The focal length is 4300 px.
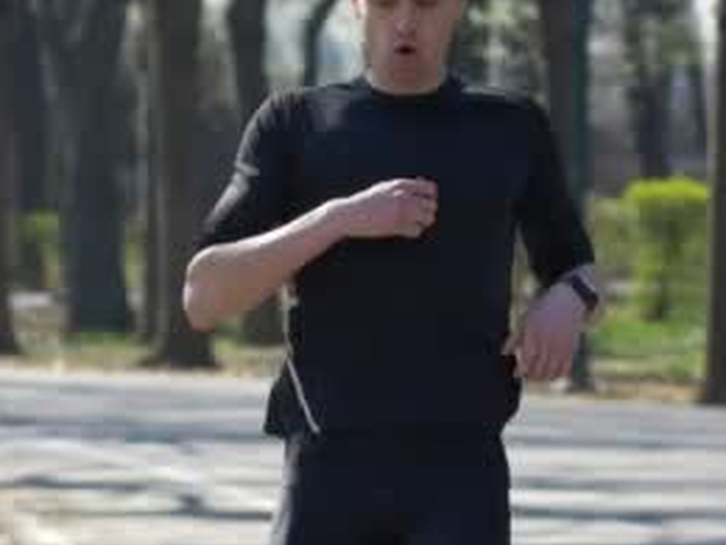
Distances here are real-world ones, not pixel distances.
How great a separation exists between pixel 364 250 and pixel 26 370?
31.9 meters

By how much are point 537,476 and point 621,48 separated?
43942mm

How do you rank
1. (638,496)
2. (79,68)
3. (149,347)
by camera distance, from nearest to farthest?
1. (638,496)
2. (149,347)
3. (79,68)

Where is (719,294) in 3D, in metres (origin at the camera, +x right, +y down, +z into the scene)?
(2.59, 0.16, 31.49)

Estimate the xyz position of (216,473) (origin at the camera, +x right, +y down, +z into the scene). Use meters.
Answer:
(-0.80, 1.09, 23.42)

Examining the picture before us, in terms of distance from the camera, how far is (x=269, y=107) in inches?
259

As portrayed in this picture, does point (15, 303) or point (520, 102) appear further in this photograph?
point (15, 303)

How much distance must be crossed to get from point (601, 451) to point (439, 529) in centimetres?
1874

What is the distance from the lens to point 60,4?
55195 millimetres

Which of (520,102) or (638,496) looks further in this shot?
(638,496)

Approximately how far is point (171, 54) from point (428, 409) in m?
31.8

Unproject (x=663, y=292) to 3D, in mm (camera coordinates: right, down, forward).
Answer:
(3346, 218, 48229)

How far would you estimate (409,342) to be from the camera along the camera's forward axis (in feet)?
21.1

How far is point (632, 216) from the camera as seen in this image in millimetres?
50096

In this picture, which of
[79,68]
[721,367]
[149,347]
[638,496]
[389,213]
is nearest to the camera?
[389,213]

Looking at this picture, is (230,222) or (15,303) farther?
(15,303)

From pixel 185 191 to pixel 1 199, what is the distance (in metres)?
2.66

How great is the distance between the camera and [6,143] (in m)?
40.9

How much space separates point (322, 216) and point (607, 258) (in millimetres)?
50799

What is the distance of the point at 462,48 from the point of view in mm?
48255

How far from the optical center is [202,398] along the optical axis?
32166mm

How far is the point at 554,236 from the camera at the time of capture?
6739 millimetres

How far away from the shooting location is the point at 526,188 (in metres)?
6.66
